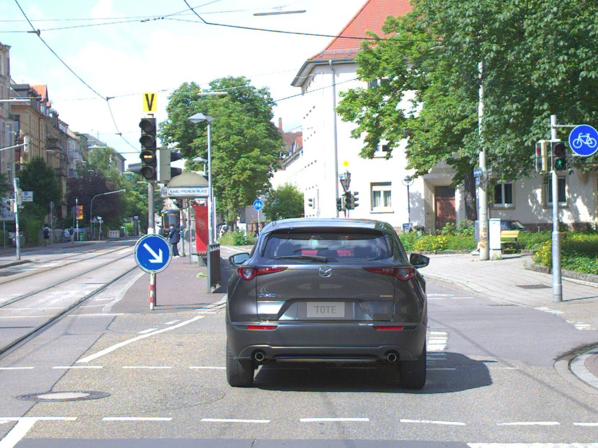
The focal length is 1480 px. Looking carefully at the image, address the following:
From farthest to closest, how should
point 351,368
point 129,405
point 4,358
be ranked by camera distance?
point 4,358, point 351,368, point 129,405

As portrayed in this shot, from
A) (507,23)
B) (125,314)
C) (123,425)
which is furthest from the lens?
(507,23)

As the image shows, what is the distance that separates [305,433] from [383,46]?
63.0 metres

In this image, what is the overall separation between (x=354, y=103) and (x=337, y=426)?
2523 inches

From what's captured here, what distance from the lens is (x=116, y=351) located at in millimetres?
16911

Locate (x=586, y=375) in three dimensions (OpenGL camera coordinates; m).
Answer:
(2.83, -1.48, -14.58)

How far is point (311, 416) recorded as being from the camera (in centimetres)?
1144

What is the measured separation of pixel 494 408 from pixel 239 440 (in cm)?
275

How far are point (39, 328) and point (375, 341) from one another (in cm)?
1000

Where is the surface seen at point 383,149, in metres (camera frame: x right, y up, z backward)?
(4.24, 3.72, -74.47)

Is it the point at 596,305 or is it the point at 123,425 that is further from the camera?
the point at 596,305

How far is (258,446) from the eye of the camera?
982 centimetres

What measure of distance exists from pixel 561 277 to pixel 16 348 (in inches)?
749

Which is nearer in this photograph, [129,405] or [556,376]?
[129,405]

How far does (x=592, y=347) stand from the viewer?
1813cm

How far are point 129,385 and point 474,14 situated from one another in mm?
21368

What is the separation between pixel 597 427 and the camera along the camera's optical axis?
36.4 feet

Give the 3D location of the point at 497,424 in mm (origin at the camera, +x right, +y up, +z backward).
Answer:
(1492, -1494, -11105)

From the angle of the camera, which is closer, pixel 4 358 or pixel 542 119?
pixel 4 358

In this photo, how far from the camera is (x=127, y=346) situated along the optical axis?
1758 centimetres

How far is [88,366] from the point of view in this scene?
15.2 meters

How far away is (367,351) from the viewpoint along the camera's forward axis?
12353 millimetres

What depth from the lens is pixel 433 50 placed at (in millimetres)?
75582
